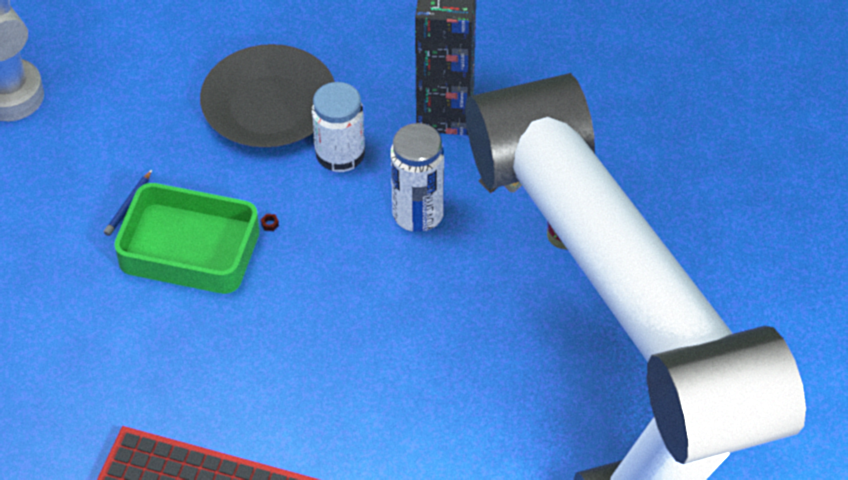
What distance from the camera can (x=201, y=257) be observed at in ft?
7.37

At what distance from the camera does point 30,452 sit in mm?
2091

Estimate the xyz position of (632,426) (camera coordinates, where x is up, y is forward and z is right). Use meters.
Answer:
(-0.207, 2.109, 0.231)

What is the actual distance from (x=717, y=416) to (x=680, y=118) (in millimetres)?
920

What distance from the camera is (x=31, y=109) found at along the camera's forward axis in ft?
7.80

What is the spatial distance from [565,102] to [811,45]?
2.506 feet

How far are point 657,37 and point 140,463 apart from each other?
0.89 metres

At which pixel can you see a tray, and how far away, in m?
[187, 238], 2.264 m

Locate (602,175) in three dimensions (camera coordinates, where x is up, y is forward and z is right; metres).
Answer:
(0.059, 1.726, 0.162)

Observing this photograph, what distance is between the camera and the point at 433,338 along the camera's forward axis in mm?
2180

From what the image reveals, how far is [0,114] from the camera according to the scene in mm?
2364

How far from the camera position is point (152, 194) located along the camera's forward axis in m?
2.28

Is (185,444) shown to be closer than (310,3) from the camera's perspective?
Yes

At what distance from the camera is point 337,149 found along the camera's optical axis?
7.503 ft

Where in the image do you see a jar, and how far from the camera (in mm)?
[417,177], 2183 mm

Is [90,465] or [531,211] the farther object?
[531,211]

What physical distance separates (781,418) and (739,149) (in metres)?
0.87

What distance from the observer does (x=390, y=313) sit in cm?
220.1

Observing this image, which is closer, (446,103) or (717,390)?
(717,390)
